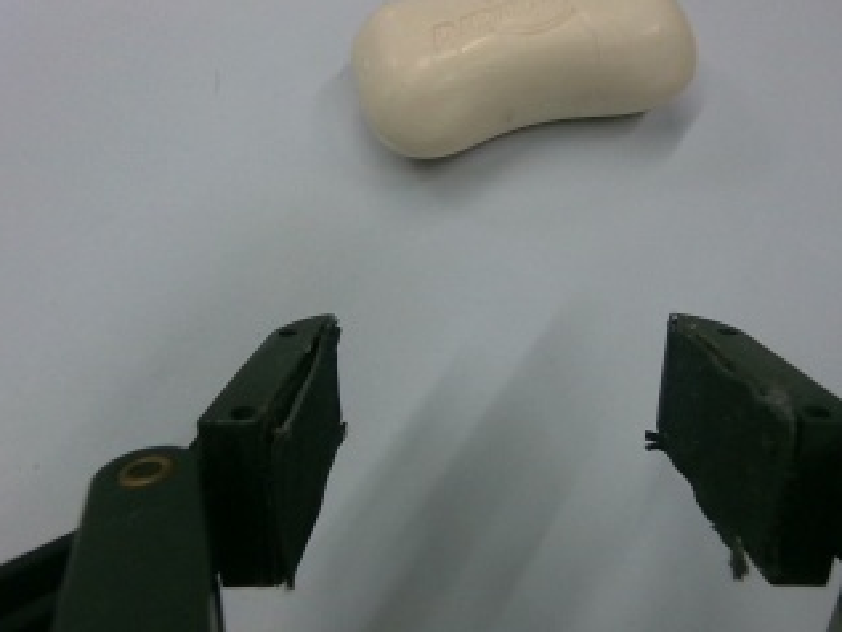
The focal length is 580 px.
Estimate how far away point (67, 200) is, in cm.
16.3
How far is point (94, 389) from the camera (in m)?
0.139
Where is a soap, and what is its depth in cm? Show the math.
Location: (479, 67)
Edges: (354, 77), (691, 77)
Apparent span = 691 − 354 = 337 px
Actual span ≈ 9.0 cm
Distance = focal length × actual span / apparent span = 580 × 9.0 / 337 = 15.5 cm
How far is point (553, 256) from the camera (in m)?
0.152
